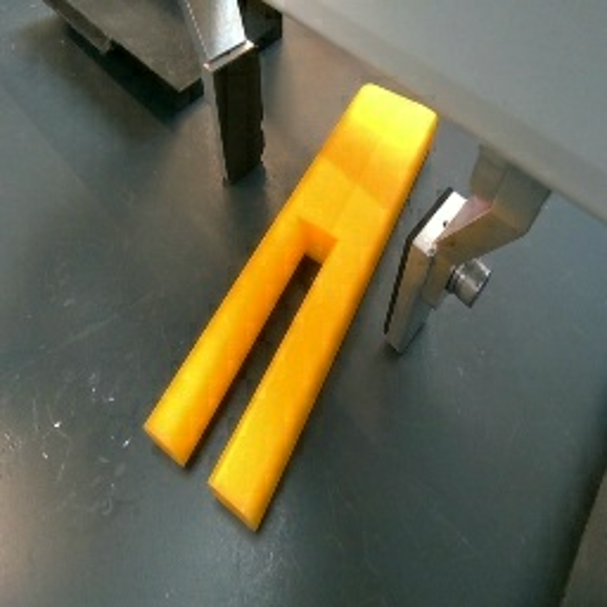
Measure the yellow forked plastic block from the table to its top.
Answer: 15 mm.
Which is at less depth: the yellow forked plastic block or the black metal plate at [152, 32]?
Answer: The yellow forked plastic block.
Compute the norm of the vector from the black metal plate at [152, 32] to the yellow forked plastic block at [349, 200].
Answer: 151 mm.
